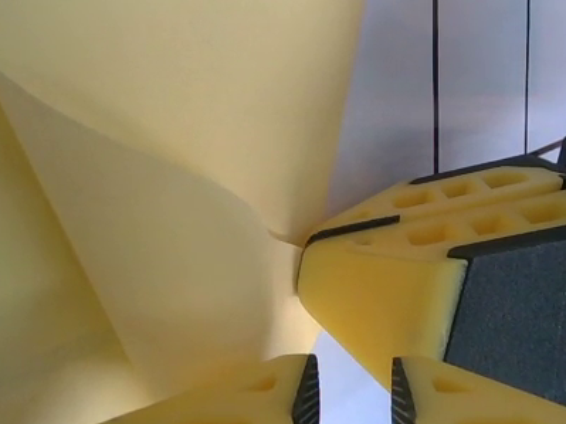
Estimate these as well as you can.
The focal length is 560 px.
Prompt: Is pixel (109, 166) set back farther from the camera than pixel (369, 383)? Return a boolean.
Response: False

Prompt: Please identify which of pixel (149, 372) and pixel (490, 7) is nearest the camera.
Response: Pixel (149, 372)

Prompt: What's the distance from my viewpoint to pixel (50, 53)?
Response: 8.9 cm

Prompt: How far is pixel (109, 166) from pixel (490, 7)?
Response: 17.9 cm

Prompt: pixel (400, 240) further than 9 cm from cam
Return a boolean.
Response: True

